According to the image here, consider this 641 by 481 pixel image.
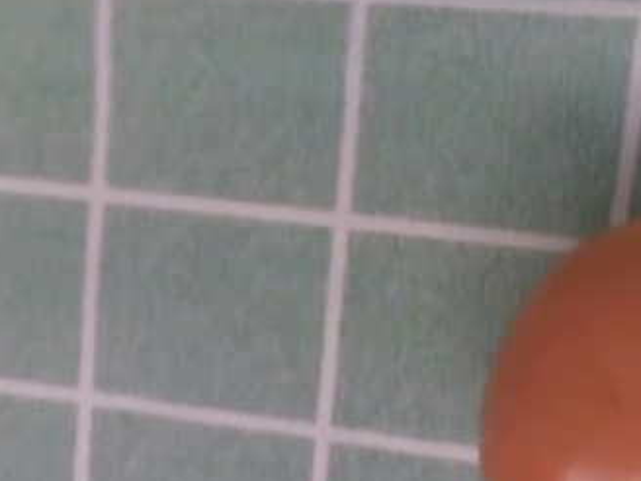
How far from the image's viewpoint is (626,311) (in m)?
0.17

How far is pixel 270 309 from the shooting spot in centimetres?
22.4

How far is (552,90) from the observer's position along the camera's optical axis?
0.681 feet

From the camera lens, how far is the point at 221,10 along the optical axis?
0.22 metres

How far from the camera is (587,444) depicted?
170 millimetres

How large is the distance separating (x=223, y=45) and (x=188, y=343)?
0.187 feet

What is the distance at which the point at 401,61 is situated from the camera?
21.3 centimetres

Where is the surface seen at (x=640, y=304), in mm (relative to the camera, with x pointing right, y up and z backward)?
(46, -9, -173)

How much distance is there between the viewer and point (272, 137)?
220 millimetres

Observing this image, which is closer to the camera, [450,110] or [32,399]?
[450,110]

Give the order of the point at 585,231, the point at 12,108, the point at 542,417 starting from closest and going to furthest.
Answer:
the point at 542,417, the point at 585,231, the point at 12,108

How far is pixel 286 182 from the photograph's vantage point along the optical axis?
22.1 cm

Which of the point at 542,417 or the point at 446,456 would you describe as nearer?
the point at 542,417

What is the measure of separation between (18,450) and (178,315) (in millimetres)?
46

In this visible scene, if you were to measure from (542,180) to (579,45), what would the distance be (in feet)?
0.08

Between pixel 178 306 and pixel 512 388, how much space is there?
7.5 cm

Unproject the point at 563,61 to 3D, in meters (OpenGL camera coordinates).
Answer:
(0.042, 0.031, -0.207)

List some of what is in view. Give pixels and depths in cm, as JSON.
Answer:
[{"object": "egg", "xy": [634, 401], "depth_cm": 16.9}]
